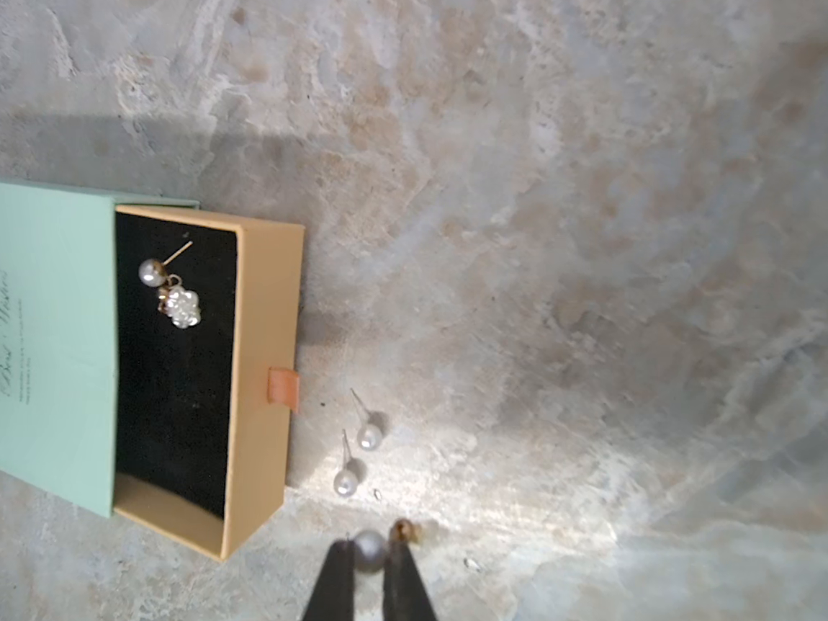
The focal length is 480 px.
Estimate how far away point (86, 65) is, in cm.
17.9
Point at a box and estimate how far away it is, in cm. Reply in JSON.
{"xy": [90, 367], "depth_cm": 14.6}
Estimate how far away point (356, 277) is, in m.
0.149
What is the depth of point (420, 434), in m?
0.147
